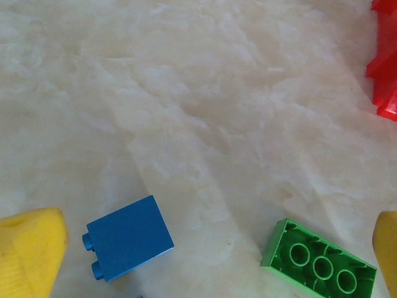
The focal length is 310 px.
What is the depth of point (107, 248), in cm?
16.2
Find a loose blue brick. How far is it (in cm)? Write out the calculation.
Position in the image: (129, 238)
Edges: (96, 254), (164, 222)
Apparent size = sqrt((164 - 96)**2 + (254 - 222)**2) = 75 px
Actual size ~ 3.8 cm
Distance = focal length * actual size / apparent size = 310 * 3.8 / 75 = 15.7 cm
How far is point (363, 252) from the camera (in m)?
0.215
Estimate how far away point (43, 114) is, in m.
0.220
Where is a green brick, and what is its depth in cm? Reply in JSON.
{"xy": [318, 264], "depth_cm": 19.1}
